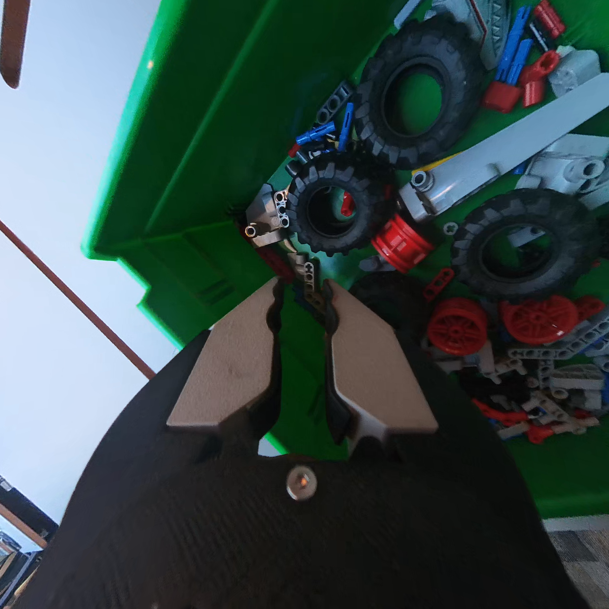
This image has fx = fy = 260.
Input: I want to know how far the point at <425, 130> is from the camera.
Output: Close to 12.1 cm.
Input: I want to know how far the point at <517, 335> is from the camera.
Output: Close to 14.6 cm.
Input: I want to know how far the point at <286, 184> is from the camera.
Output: Close to 17.0 cm.
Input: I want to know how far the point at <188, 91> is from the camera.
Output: Close to 8.6 cm.
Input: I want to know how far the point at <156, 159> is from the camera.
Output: Close to 9.9 cm.
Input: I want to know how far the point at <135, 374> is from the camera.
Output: Close to 33.6 cm.
